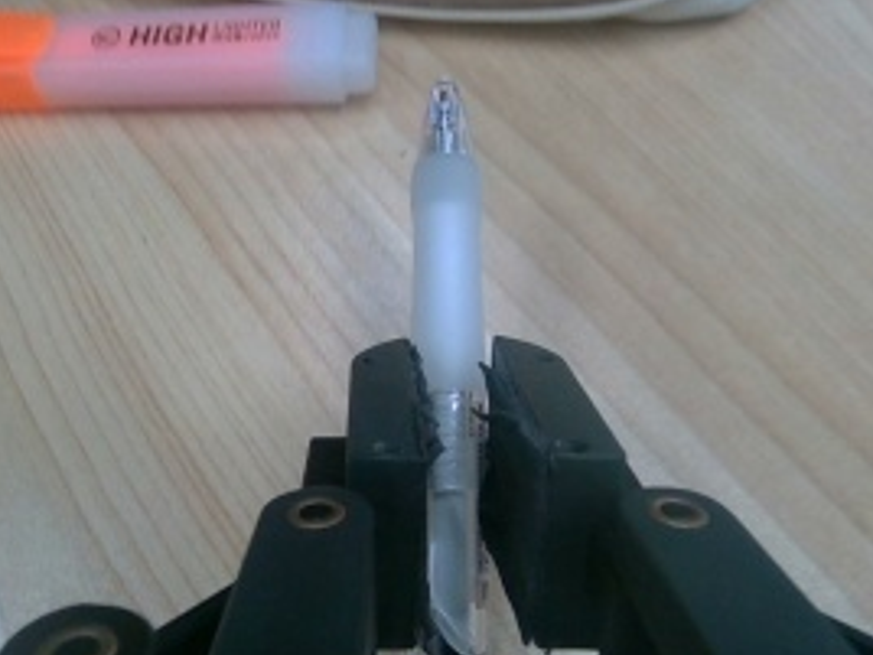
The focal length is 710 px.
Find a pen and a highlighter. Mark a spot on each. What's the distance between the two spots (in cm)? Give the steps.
Pen: pixel (434, 340), depth ≈ 9.5 cm
Highlighter: pixel (219, 57), depth ≈ 16.3 cm
Offset across the image ≈ 8.1 cm
Depth offset = 16.3 − 9.5 = 6.8 cm
Straight-line distance = √(offset across the image² + depth offset²) = √(8.1² + 6.8²) = 10.6 cm
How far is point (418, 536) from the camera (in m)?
0.07
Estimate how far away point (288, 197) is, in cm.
16.1
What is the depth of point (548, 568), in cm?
7.3
